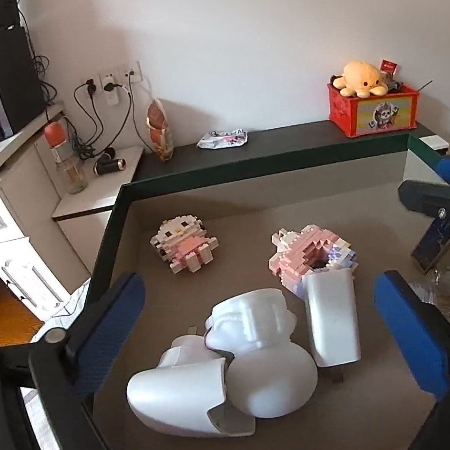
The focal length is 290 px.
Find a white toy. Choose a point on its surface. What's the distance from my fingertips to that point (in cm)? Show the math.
Where the fingertips would meet: at (257, 266), depth ≈ 13.1 cm
White toy: at (181, 242), depth ≈ 22.0 cm
Ahead = object depth - fingertip depth = 22.0 - 13.1 = 8.9 cm
Right of the fingertips ≈ -5.9 cm
Down from the fingertips ≈ 0.6 cm
Total distance = √(ahead² + right² + down²) = √(8.9² + (-5.9)² + 0.6²) = 10.7 cm
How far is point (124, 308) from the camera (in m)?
0.089
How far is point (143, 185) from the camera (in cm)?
24.3
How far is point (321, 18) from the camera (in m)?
0.999
